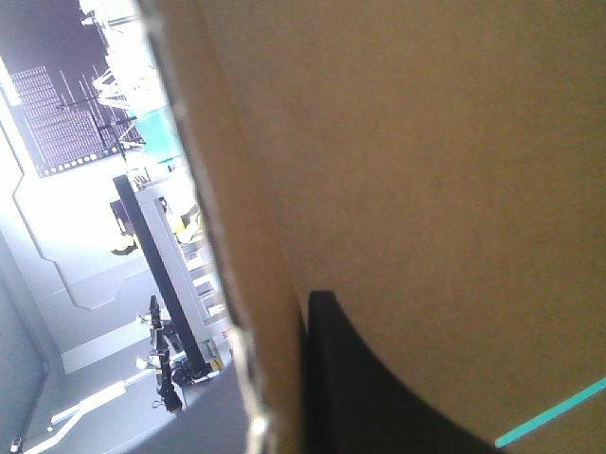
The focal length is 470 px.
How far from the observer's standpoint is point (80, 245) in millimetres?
4277

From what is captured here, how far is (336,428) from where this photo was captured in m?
0.063

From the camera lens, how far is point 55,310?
4375mm

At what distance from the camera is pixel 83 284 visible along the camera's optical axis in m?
4.379

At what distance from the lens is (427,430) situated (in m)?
0.062

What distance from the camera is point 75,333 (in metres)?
4.486

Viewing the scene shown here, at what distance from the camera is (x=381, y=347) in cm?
16.8

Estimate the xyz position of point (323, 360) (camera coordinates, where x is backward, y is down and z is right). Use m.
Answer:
(-0.084, 0.028, 0.004)

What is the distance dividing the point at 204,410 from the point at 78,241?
15.248 feet

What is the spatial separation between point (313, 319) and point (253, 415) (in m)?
0.036

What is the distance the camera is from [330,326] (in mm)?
96

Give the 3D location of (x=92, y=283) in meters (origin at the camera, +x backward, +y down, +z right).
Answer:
(-4.401, 0.744, -1.928)

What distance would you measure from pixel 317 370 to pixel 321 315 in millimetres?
15

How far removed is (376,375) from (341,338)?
0.014 metres

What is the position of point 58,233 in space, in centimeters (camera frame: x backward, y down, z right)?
(-419.2, 26.2, -213.7)

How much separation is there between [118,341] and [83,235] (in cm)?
110.8

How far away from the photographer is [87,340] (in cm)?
454.2
